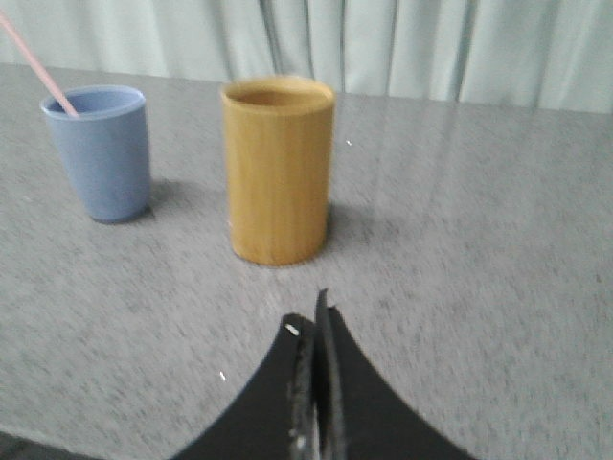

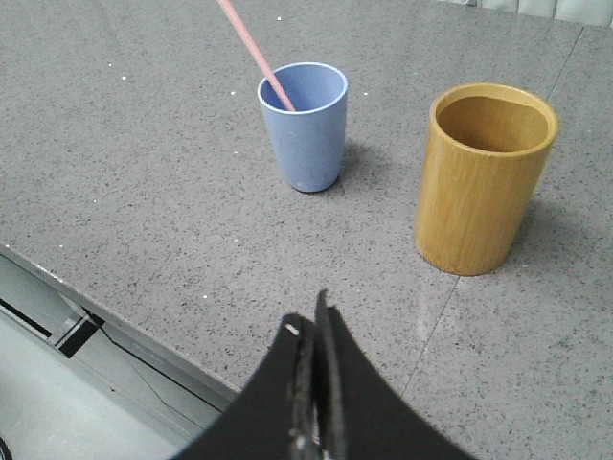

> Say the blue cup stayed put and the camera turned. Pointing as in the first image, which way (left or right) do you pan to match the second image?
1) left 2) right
1) left
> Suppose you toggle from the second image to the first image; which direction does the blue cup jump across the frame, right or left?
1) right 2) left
2) left
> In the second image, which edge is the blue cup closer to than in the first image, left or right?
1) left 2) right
2) right
